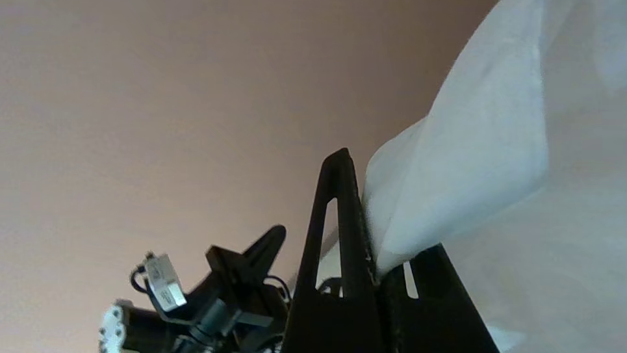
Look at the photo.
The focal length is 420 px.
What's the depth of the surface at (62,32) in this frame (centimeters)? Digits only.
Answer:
81.3
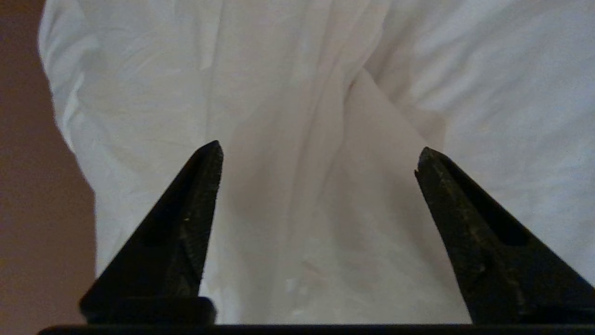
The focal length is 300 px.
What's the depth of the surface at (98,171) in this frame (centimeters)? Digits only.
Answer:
32.3
